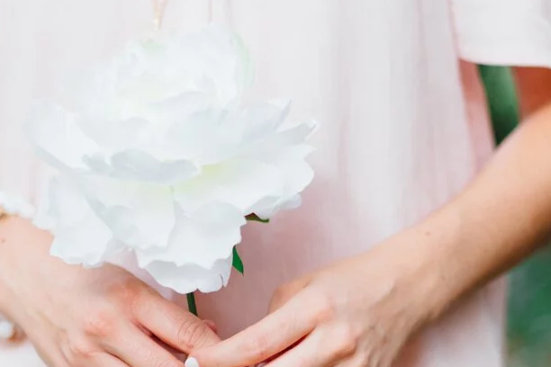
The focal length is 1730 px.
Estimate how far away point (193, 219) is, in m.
0.85
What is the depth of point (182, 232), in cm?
85.0
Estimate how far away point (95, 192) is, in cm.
84.8
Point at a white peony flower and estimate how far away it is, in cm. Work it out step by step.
Position in the image: (167, 159)
Edges: (40, 209), (289, 111)
Size in pixels = √((289 − 40)² + (209 − 111)²) = 268 px
True size ≈ 13.1 cm
Depth = focal length × true size ÷ size in pixels = 1730 × 13.1 ÷ 268 = 84.6 cm
